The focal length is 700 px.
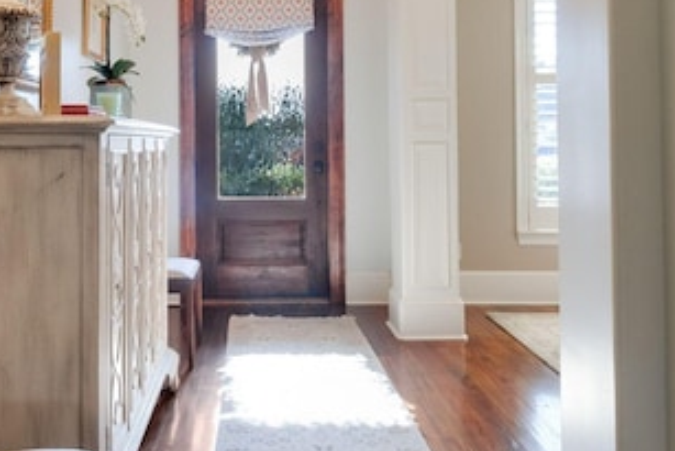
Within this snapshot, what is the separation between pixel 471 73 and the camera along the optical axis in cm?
488

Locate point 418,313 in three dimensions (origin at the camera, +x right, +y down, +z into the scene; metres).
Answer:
(0.43, 0.48, 4.13)

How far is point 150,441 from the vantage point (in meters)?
2.57

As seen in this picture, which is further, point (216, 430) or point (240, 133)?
point (240, 133)

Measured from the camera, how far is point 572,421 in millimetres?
1904

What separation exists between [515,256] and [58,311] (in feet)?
12.7

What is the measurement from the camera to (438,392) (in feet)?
10.7

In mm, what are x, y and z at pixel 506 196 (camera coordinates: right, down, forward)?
(1124, -220, 4995)

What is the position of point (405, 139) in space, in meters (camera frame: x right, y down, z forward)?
(0.38, -0.51, 4.11)

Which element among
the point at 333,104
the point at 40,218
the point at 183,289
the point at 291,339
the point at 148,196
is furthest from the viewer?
the point at 333,104

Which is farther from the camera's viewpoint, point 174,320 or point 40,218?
point 174,320

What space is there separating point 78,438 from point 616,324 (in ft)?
4.11

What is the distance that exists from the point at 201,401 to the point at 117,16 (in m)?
2.35

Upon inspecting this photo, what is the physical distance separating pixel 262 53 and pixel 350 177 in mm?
1037

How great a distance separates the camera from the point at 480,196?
16.4ft

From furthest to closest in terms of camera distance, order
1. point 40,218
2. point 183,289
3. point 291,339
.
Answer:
point 291,339, point 183,289, point 40,218

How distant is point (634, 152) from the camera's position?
5.29 ft

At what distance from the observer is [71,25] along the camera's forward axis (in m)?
2.94

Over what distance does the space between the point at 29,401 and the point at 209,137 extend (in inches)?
127

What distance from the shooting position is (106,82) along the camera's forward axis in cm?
261

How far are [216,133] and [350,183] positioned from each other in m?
0.98

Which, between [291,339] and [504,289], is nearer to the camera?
[291,339]

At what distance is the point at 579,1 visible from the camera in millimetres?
1725
